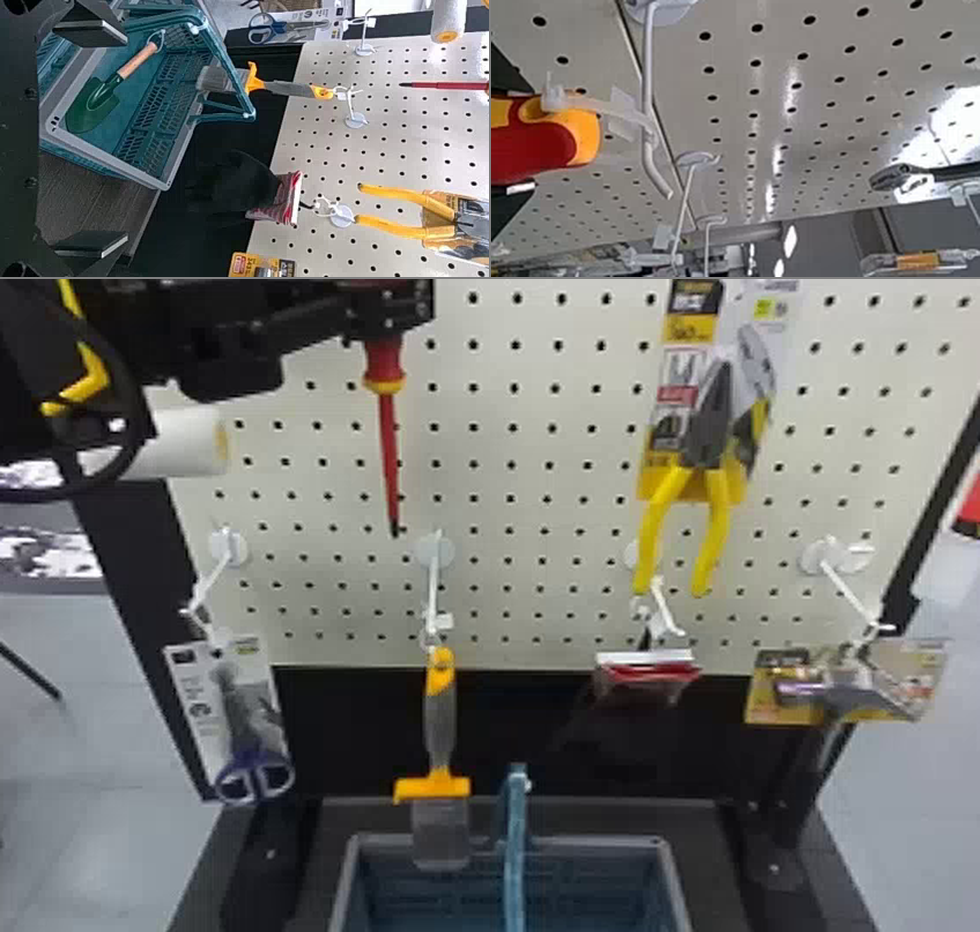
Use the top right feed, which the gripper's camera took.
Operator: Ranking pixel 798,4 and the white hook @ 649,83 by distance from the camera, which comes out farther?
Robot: pixel 798,4
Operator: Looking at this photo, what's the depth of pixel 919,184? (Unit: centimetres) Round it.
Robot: 33
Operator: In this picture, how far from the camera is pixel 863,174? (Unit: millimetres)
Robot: 426
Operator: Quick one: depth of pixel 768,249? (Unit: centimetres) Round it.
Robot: 558
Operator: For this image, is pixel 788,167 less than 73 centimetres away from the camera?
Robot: yes
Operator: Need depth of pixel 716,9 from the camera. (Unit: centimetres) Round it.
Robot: 20
